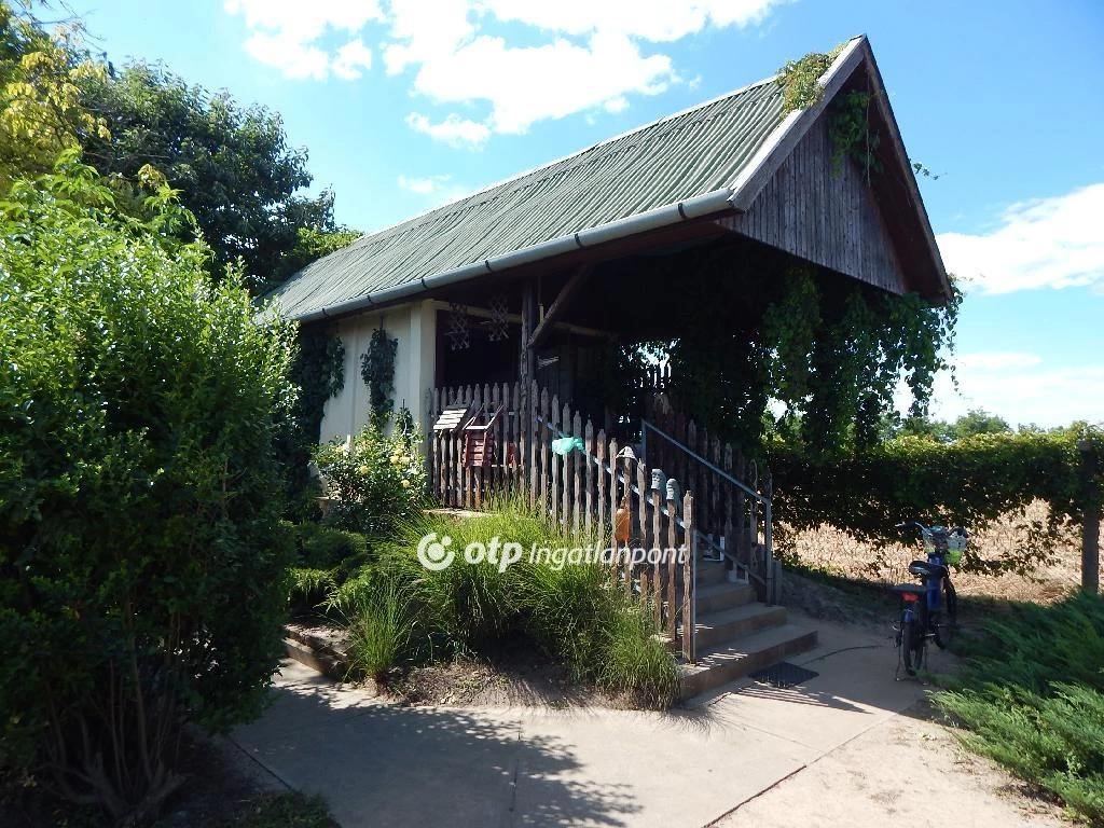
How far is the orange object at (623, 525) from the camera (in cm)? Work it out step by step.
Edges: (622, 505), (622, 544)
Real size ~ 30.5 cm
Size in the image = 544 - 505 = 39 px
Focal length ~ 680 px
Distance from the camera = focal length * real size / size in the image = 680 * 30.5 / 39 = 531.8 cm
